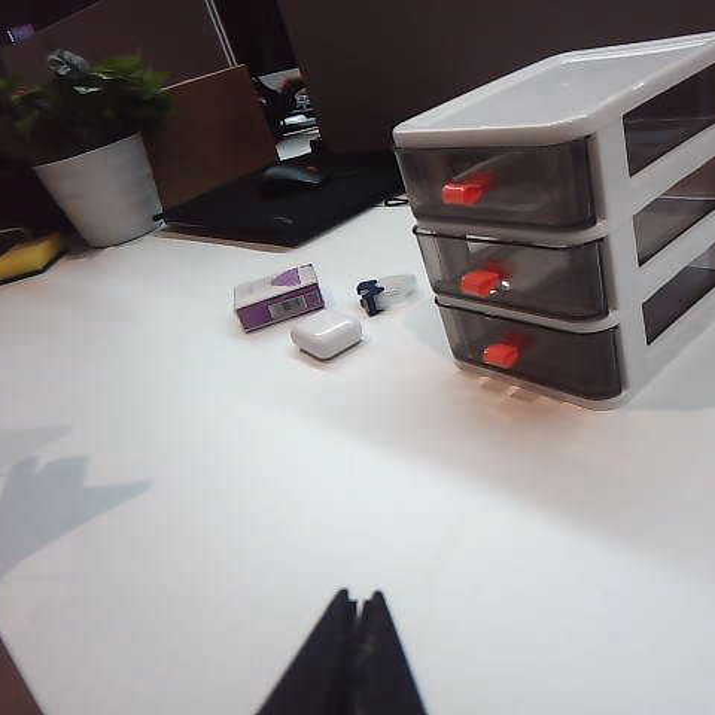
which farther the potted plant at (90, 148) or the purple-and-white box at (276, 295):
potted plant
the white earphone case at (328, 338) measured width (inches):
2
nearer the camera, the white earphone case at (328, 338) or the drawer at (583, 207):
drawer
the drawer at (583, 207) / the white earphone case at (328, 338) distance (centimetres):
24
